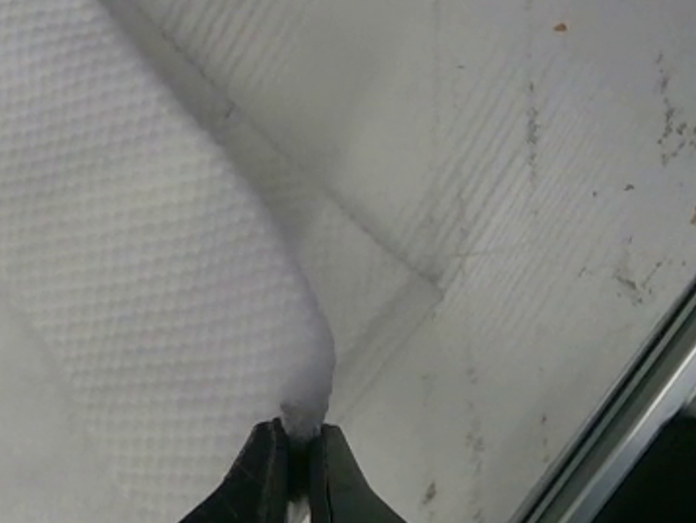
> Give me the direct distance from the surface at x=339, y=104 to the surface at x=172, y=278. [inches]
Approx. 3.2 in
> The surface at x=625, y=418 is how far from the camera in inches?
Approx. 10.7 in
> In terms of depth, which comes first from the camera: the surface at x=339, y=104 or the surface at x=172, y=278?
The surface at x=172, y=278
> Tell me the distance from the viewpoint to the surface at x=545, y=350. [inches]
Approx. 10.5 in
